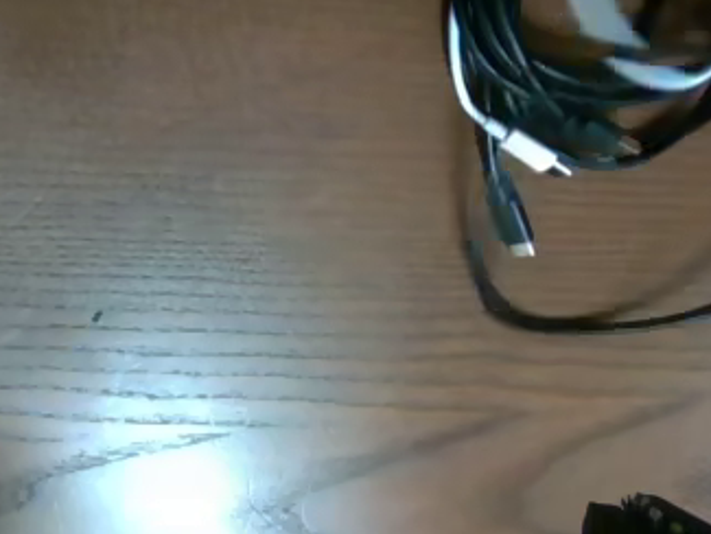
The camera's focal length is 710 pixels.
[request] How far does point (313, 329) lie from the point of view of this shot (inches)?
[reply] Around 9.8 inches.
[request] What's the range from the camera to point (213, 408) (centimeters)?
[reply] 24.6 centimeters from the camera.
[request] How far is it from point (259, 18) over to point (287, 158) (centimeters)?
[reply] Looks like 4.3 centimeters.
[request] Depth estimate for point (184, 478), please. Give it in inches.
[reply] 9.8 inches, roughly.
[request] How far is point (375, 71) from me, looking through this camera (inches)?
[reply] Close to 9.1 inches.
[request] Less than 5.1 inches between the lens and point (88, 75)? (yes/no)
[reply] No
